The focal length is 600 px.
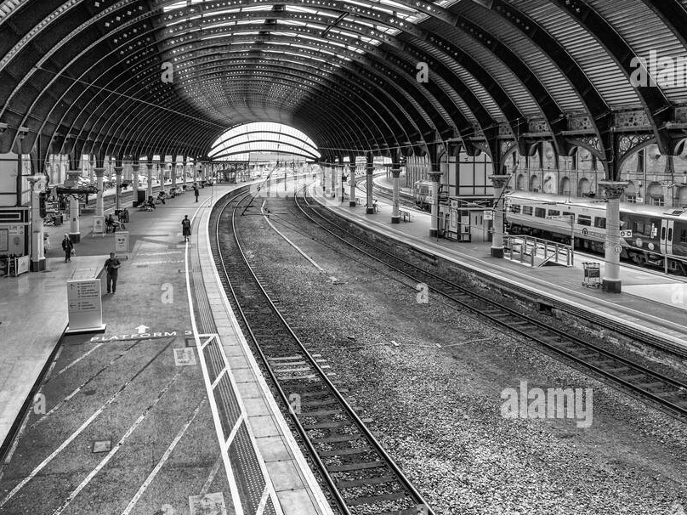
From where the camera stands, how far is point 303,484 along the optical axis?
30.4 feet

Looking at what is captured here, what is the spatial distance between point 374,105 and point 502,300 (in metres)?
26.0

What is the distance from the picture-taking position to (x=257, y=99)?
251 ft

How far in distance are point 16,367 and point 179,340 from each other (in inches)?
173

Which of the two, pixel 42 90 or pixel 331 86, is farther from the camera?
pixel 331 86

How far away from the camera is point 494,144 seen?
1303 inches

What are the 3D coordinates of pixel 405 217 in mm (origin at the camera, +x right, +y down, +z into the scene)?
(5060, -3314, 49994)

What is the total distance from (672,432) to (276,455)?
7699 mm

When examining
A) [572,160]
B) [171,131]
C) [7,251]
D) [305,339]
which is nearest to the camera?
[305,339]

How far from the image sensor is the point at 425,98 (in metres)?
36.2

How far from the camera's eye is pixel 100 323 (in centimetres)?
1734

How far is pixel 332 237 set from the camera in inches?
1652

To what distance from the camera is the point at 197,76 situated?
1829 inches

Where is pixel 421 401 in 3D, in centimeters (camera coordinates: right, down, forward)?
(167, 314, 1357)

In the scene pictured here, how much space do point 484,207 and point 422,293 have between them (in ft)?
42.5

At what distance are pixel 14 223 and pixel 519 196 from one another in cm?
3062

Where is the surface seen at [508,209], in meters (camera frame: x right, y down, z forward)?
(11.21, -3.34, 41.98)

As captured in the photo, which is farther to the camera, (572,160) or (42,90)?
(572,160)

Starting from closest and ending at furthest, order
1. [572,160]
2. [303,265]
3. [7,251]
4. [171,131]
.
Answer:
1. [7,251]
2. [303,265]
3. [572,160]
4. [171,131]

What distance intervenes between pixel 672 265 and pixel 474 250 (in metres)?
9.59

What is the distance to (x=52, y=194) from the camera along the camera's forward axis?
1697 inches

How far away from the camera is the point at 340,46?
3654 cm

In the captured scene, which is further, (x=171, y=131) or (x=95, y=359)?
(x=171, y=131)
